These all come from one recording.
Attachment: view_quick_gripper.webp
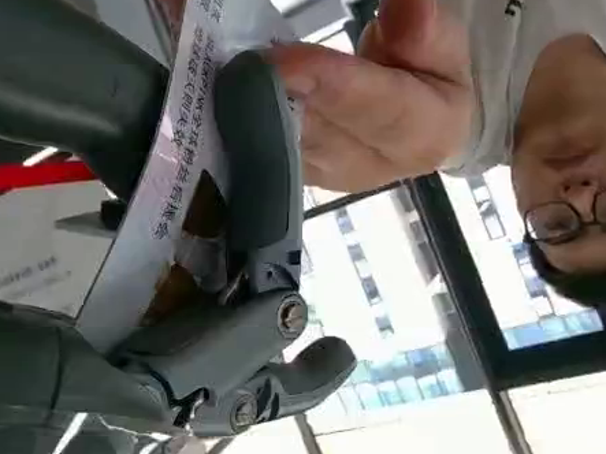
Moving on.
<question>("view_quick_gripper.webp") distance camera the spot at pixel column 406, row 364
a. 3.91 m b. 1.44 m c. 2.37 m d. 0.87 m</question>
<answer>a</answer>
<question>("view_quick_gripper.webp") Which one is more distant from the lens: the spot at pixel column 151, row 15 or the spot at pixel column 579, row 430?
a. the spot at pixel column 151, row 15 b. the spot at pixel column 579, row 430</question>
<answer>b</answer>
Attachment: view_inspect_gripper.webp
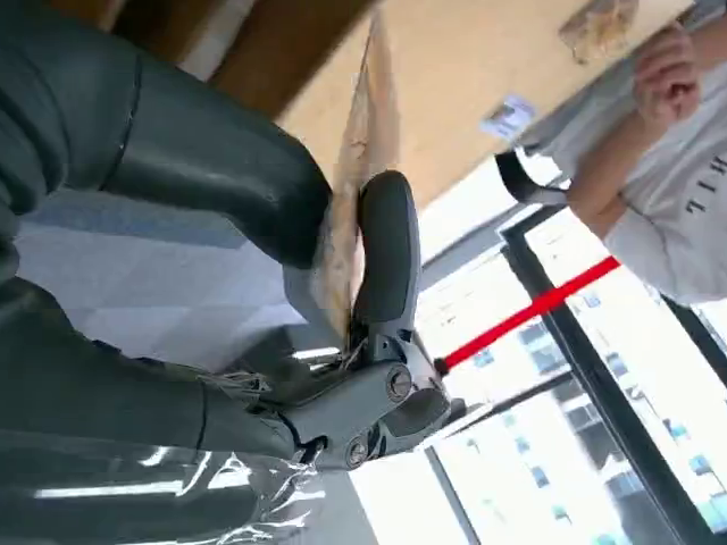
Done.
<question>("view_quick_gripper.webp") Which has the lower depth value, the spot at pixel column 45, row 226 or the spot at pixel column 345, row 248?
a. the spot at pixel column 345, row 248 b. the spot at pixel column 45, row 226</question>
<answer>b</answer>
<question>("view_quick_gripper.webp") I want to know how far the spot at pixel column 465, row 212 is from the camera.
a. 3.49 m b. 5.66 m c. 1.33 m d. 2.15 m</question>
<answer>a</answer>
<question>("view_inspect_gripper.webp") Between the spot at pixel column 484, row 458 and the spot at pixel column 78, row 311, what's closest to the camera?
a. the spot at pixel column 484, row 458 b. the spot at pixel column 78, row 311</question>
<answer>b</answer>
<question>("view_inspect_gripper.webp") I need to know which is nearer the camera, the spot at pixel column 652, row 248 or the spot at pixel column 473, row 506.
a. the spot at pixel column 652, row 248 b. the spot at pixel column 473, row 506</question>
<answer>a</answer>
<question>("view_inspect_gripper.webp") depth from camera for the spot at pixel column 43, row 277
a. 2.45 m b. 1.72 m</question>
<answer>b</answer>
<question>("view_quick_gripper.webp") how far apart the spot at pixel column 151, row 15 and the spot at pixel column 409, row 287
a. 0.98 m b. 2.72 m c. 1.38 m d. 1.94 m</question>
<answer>b</answer>
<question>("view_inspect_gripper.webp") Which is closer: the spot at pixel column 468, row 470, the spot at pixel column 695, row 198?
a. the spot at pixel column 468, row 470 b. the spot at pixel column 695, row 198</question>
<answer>b</answer>
